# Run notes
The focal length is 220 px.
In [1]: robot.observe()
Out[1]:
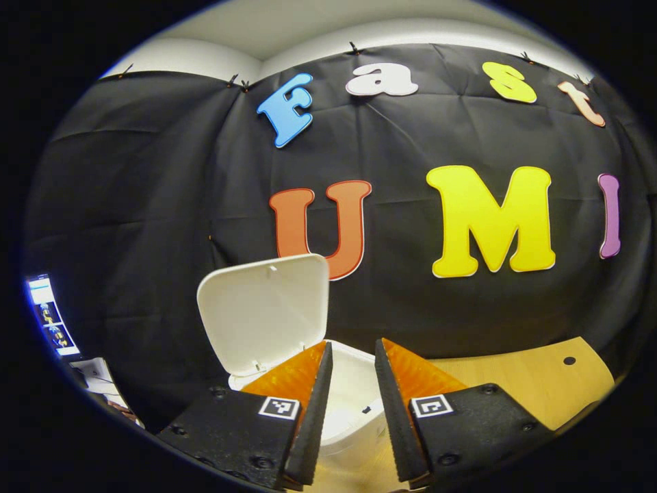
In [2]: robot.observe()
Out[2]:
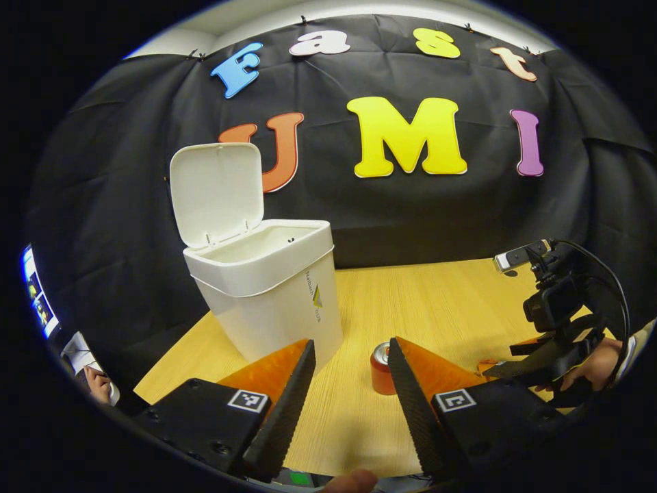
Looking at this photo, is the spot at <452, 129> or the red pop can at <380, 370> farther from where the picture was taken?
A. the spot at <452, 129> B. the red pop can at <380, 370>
A
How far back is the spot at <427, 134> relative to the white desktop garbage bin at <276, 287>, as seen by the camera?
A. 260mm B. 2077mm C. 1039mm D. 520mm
A
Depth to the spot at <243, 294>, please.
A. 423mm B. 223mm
B
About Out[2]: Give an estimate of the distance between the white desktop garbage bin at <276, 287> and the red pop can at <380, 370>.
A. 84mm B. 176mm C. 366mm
B
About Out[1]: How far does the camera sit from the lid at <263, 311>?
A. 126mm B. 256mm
B
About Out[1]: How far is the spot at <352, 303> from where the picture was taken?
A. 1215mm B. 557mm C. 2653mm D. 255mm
B
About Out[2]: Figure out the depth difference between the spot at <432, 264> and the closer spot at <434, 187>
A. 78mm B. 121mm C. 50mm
B
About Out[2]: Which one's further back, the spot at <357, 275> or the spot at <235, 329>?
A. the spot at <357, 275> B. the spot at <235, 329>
A
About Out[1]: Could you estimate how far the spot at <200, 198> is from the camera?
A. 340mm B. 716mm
B
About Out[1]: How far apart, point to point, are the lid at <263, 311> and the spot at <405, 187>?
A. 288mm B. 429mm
B
